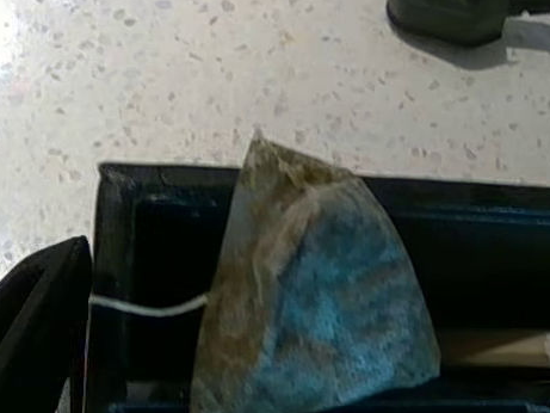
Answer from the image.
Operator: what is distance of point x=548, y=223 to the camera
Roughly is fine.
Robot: 144mm
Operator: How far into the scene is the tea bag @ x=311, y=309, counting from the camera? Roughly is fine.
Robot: 110mm
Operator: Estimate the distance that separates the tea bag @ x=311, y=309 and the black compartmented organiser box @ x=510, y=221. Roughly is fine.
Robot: 52mm
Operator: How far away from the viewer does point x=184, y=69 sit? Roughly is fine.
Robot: 258mm
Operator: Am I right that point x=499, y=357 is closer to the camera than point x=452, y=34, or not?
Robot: yes
